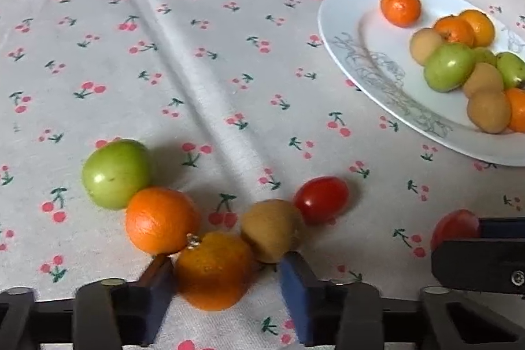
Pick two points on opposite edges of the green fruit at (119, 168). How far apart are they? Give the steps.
Real size ≈ 3.2 cm
Edge pixels: (89, 196), (145, 147)
Apparent size = √((145 - 89)² + (196 - 147)²) = 74 px
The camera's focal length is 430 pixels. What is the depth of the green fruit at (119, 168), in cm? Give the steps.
Depth = focal length × real size / apparent size = 430 × 3.2 / 74 = 18.6 cm
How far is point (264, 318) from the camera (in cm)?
16.1
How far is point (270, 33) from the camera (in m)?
0.282
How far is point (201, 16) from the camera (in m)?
0.286
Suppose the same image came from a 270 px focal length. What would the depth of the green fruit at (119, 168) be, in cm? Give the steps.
Depth = focal length × real size / apparent size = 270 × 3.2 / 74 = 11.7 cm
